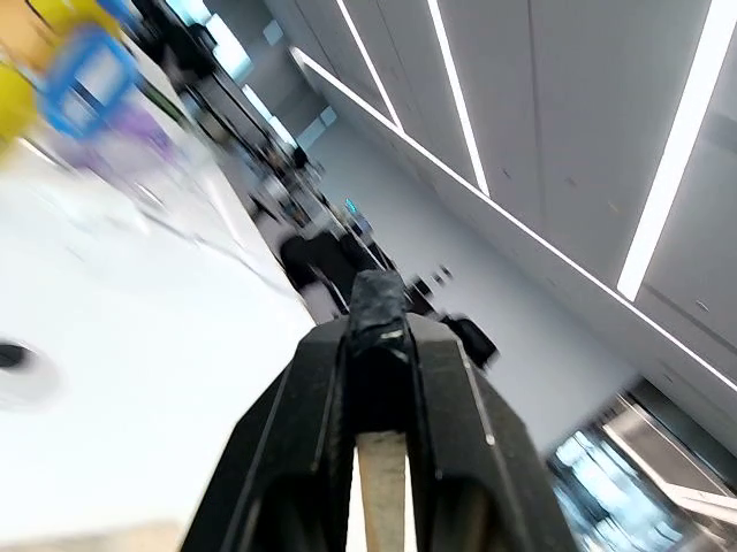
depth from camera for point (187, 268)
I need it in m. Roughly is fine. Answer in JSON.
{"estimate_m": 0.54}
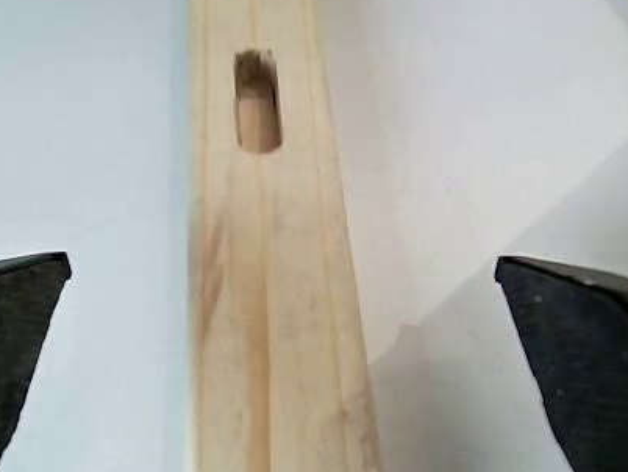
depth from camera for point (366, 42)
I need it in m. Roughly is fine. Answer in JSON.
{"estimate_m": 0.17}
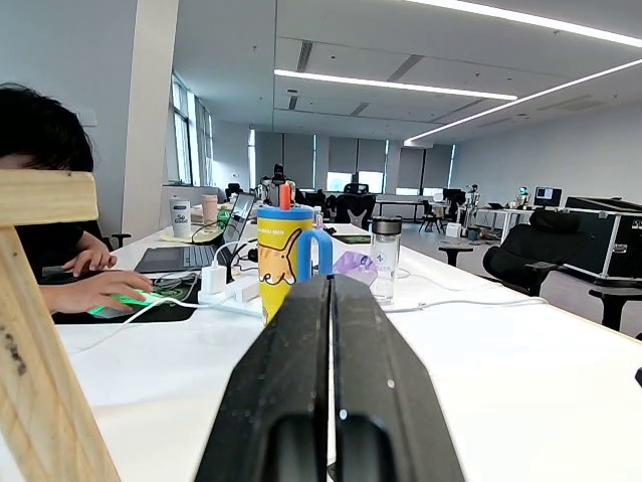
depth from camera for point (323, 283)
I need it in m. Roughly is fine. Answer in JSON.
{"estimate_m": 0.09}
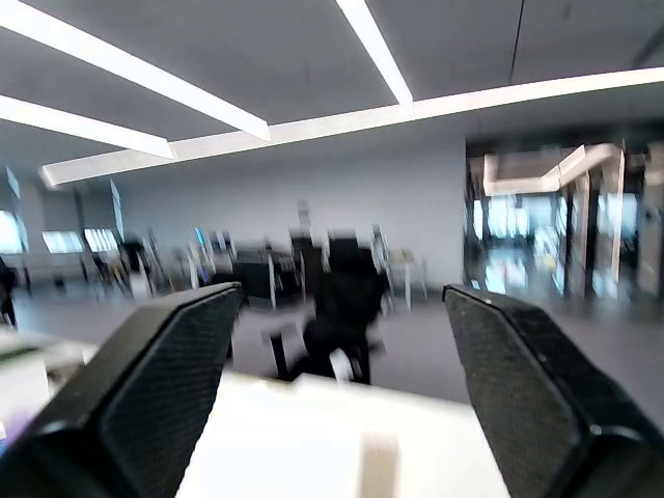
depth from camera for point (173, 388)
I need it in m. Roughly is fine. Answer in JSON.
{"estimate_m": 0.06}
